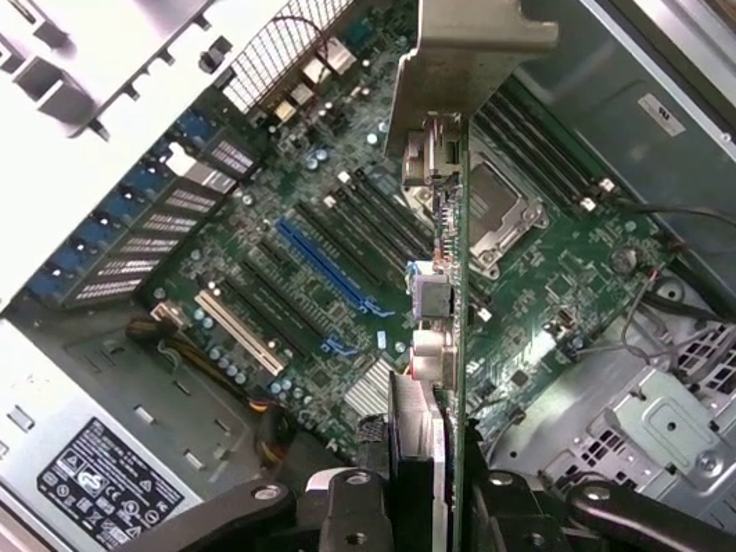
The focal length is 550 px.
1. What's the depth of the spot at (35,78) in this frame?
0.406 metres
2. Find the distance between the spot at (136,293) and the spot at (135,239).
0.102 metres
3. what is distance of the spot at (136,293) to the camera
0.429 metres
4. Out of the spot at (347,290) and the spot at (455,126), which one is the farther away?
The spot at (347,290)
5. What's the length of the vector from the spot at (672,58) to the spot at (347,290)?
0.256 metres
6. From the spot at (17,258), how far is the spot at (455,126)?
0.252 metres
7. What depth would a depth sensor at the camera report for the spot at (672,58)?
0.272 metres
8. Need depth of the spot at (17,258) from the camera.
0.283 metres
